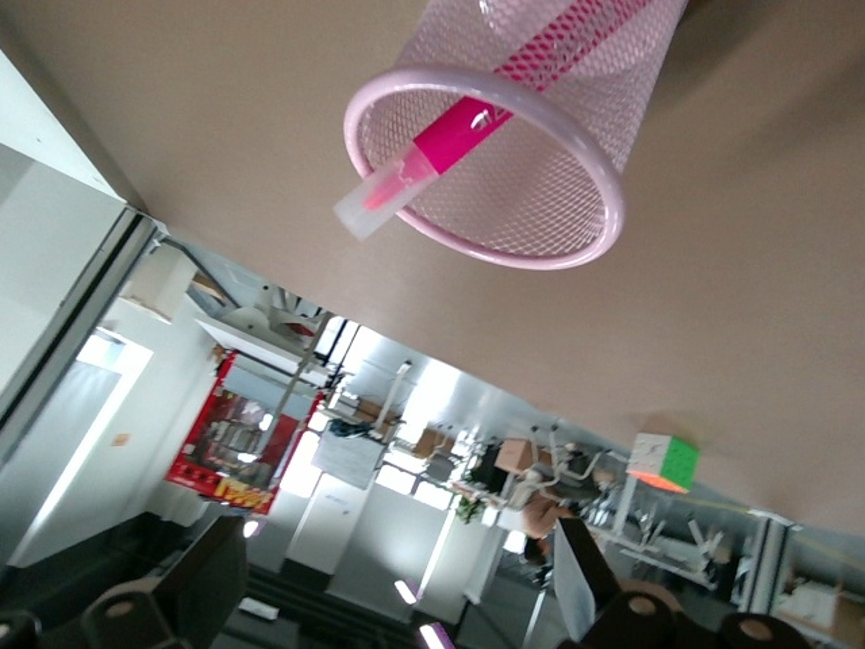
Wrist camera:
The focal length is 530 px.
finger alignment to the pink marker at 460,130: 1.7 cm to the right; 12.0 cm up
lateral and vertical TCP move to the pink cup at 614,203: 5.2 cm to the right; 9.5 cm up
